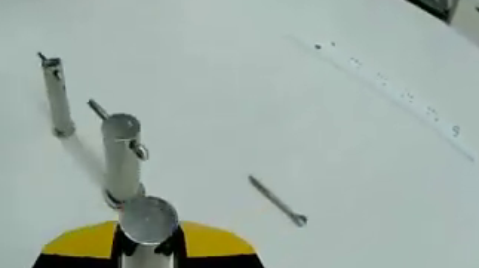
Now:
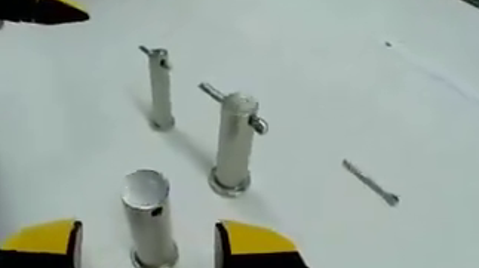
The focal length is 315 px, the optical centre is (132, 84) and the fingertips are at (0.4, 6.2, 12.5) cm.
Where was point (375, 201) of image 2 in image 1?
[281, 221]
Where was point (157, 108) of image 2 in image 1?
[56, 116]
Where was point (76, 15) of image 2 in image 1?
out of view
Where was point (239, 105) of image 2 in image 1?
[121, 130]
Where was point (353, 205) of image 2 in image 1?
[255, 224]
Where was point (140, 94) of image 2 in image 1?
[42, 97]
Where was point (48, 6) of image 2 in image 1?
out of view
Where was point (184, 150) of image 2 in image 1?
[82, 159]
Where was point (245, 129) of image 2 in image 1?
[128, 152]
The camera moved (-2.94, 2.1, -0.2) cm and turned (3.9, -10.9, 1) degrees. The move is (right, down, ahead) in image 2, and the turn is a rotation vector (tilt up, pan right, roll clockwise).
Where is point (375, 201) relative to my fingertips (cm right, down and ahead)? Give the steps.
Same point in image 1: (281, 221)
Lens distortion: too large to triangulate
Estimated depth ~ 14.7 cm
Right of the camera ~ 15.6 cm
Down from the camera ~ 7.6 cm
From the fingertips = (right, down, depth) - fingertips = (15.6, 7.6, 14.7) - (0.4, 6.2, 12.5) = (15.2, 1.4, 2.2) cm
Would closing now pinch that exact spot? no
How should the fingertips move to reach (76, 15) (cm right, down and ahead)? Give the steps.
Same point in image 1: out of view, so can't triangulate
Estimated depth ~ 23.9 cm
Right of the camera ~ -4.4 cm
Down from the camera ~ -5.4 cm
From the fingertips = (right, down, depth) - fingertips = (-4.4, -5.4, 23.9) - (0.4, 6.2, 12.5) = (-4.8, -11.6, 11.4) cm
Would closing now pinch that exact spot? no
